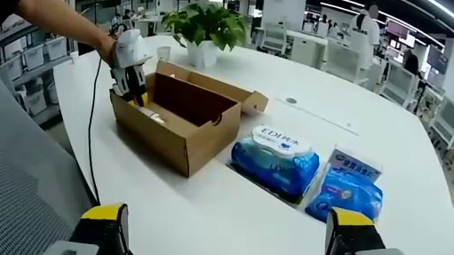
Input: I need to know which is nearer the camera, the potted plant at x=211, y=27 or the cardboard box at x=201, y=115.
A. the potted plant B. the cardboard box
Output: B
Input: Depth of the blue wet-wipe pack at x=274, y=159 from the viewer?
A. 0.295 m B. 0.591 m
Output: A
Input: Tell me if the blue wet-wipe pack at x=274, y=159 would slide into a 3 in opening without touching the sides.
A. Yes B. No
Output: B
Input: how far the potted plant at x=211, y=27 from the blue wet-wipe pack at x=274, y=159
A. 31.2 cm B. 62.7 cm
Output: B
